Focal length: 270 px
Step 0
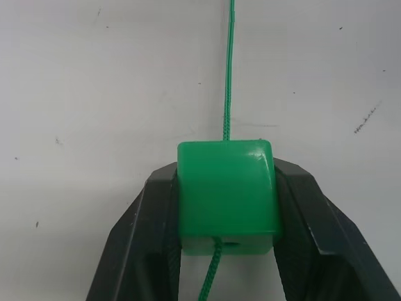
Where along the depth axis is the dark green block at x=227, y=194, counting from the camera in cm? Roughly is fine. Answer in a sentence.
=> By my estimate, the dark green block at x=227, y=194 is 8 centimeters from the camera.
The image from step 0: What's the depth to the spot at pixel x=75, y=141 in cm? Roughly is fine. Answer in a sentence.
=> Relative to the camera, the spot at pixel x=75, y=141 sits at a depth of 11 centimeters.
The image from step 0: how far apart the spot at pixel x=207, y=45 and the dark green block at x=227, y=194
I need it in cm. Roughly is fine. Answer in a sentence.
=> The direct distance between the spot at pixel x=207, y=45 and the dark green block at x=227, y=194 works out to 7 centimeters.
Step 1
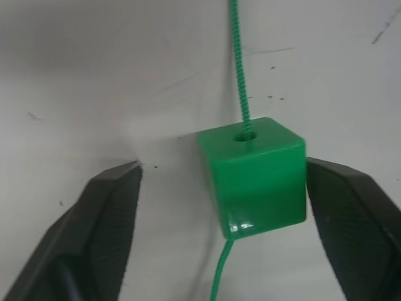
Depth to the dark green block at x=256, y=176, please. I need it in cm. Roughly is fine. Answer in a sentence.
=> From the viewpoint of this photo, the dark green block at x=256, y=176 is 8 centimeters away.
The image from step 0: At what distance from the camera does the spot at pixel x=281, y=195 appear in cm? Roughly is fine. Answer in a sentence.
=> The spot at pixel x=281, y=195 appears at a camera distance of 7 centimeters.
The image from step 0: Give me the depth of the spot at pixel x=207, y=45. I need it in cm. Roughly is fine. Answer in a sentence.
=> The range from the camera to the spot at pixel x=207, y=45 is 12 centimeters.
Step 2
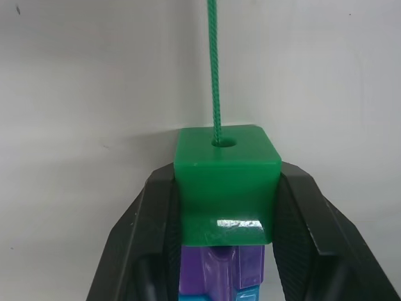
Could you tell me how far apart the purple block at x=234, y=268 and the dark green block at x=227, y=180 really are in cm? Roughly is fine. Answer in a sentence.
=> A string stretched from the purple block at x=234, y=268 to the dark green block at x=227, y=180 would measure 4 centimeters.
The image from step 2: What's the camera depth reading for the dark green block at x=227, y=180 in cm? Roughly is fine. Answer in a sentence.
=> From the lens, the dark green block at x=227, y=180 is about 8 centimeters away.
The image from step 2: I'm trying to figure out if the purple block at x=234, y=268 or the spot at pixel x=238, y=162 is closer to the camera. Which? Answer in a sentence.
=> From the camera's viewpoint, the closer of the purple block at x=234, y=268 and the spot at pixel x=238, y=162 is the spot at pixel x=238, y=162.
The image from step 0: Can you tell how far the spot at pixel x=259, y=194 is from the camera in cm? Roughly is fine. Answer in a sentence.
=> The distance from the camera to the spot at pixel x=259, y=194 is 8 centimeters.
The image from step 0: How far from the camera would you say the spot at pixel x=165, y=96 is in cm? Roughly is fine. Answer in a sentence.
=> The estimated depth of the spot at pixel x=165, y=96 from the camera is 11 centimeters.
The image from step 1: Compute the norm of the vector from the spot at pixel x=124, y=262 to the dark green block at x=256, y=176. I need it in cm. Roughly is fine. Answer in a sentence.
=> From the spot at pixel x=124, y=262 to the dark green block at x=256, y=176 it is 5 centimeters.
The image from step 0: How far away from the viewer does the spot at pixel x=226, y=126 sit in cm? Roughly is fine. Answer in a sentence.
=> The spot at pixel x=226, y=126 has a depth from the camera of 11 centimeters.
